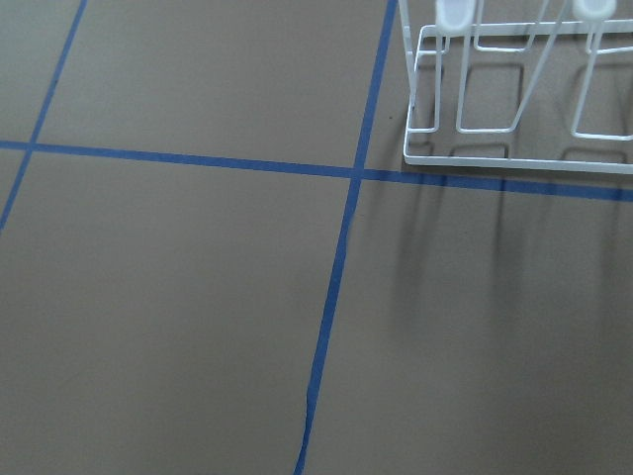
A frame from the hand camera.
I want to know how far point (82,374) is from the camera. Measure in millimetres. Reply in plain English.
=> In this image, the depth of point (82,374) is roughly 428 mm.
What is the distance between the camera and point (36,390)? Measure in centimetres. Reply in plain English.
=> The estimated depth of point (36,390) from the camera is 43.7 cm.
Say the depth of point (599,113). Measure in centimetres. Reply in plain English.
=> Point (599,113) is at a depth of 36.6 cm.
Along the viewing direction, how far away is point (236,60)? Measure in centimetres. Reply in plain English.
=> The estimated depth of point (236,60) from the camera is 48.4 cm.
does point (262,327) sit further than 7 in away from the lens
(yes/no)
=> yes
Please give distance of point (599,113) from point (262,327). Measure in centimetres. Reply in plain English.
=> The estimated distance from point (262,327) to point (599,113) is 32.7 cm.
